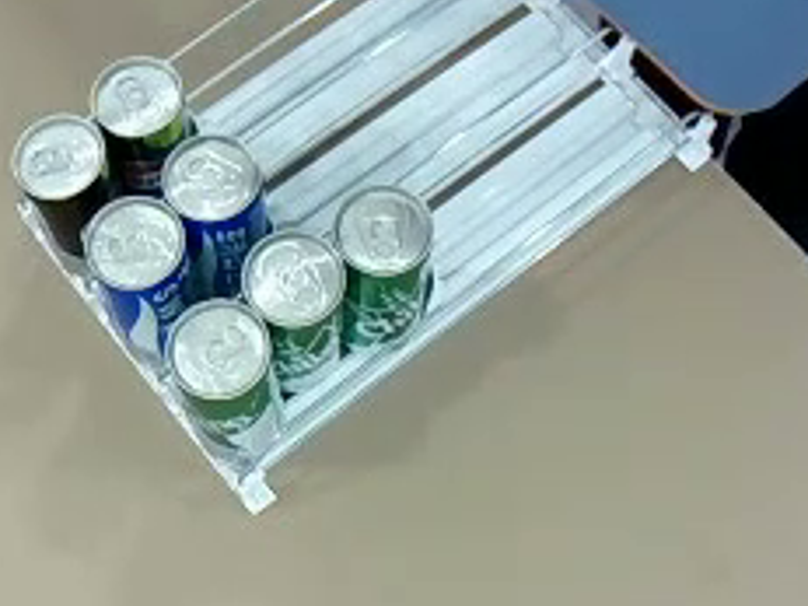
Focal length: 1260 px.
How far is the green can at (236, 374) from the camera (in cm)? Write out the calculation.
Real size ≈ 4.8 cm
Edges: (173, 374), (271, 374)
Size in the image = 271 - 173 = 98 px
Distance from the camera = focal length * real size / size in the image = 1260 * 4.8 / 98 = 61.7 cm
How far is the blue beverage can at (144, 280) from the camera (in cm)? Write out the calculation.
Real size ≈ 4.6 cm
Edges: (96, 280), (187, 280)
Size in the image = 187 - 96 = 91 px
Distance from the camera = focal length * real size / size in the image = 1260 * 4.6 / 91 = 63.7 cm
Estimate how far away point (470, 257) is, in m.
0.777
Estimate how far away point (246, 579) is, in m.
0.722
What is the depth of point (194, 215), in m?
0.639
